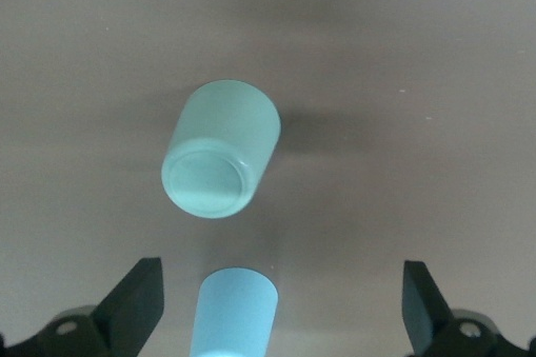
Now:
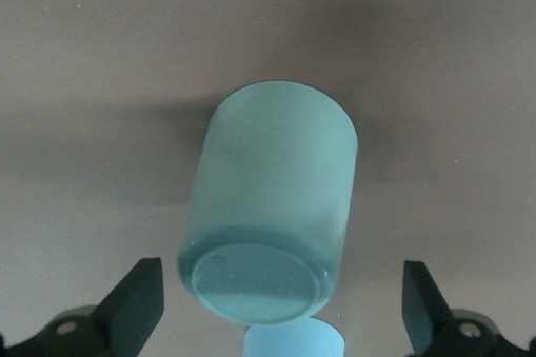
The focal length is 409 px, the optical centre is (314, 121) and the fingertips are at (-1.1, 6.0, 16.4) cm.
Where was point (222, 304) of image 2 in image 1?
[186, 199]
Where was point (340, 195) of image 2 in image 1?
[264, 142]
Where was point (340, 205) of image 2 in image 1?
[263, 148]
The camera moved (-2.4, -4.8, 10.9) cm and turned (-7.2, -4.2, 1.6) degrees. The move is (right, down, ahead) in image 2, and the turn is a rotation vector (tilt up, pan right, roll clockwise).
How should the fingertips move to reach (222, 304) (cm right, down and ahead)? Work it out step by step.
Match in image 1: (186, 199)
Lens distortion: small
With the camera's turn undone = (186, 199) rotated by (7.2, 4.2, -1.6) degrees = (221, 149)
Disparity in y = 149 - 304 = -155 px
Pixels from centre = 149 - 121 = 28 px
Depth = (focal length * move down - pixels from centre * move ahead) / disparity = (409 * (-4.8) - 28 * 10.9) / (-155) = (-1963.2 - 305.2) / (-155) = -2268.4 / (-155) = 14.6 cm
Right of the camera = (x - centre x) * depth / focal length = (222 - 314) * 14.6 / 409 = -3.3 cm
Down from the camera = (y - centre y) * depth / focal length = (304 - 121) * 14.6 / 409 = 6.5 cm
From the fingertips = (right, down, depth) - fingertips = (-3.3, 6.5, 14.6) - (-1.1, 6.0, 16.4) = (-2.2, 0.5, -1.8) cm
Between the fingers? maybe
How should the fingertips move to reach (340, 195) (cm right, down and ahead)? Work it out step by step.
Match in image 1: (264, 142)
Lens distortion: small
With the camera's turn undone = (264, 142) rotated by (7.2, 4.2, -1.6) degrees = (294, 92)
Disparity in y = 92 - 195 = -103 px
Pixels from centre = 92 - 121 = -29 px
Depth = (focal length * move down - pixels from centre * move ahead) / disparity = (409 * (-4.8) - (-29) * 10.9) / (-103) = (-1963.2 - (-316.1)) / (-103) = -1647.1 / (-103) = 16.0 cm
Right of the camera = (x - centre x) * depth / focal length = (340 - 314) * 16.0 / 409 = 1.0 cm
Down from the camera = (y - centre y) * depth / focal length = (195 - 121) * 16.0 / 409 = 2.9 cm
From the fingertips = (right, down, depth) - fingertips = (1.0, 2.9, 16.0) - (-1.1, 6.0, 16.4) = (2.1, -3.1, -0.4) cm
Between the fingers? no
